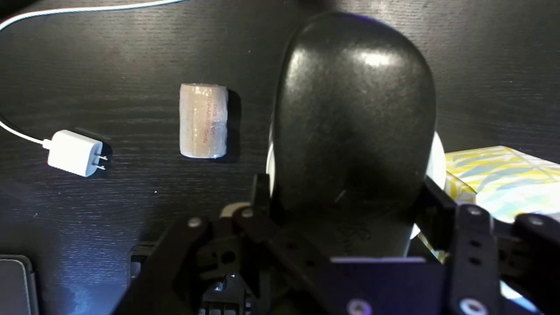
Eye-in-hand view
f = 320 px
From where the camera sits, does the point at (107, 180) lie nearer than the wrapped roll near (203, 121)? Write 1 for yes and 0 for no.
0
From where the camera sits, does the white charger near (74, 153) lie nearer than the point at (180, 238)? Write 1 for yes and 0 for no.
0
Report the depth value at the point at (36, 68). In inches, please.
14.4 in
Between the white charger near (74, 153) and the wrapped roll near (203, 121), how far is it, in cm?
15.9 cm
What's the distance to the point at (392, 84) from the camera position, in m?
0.126 m
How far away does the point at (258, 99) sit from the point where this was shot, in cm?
38.2 cm
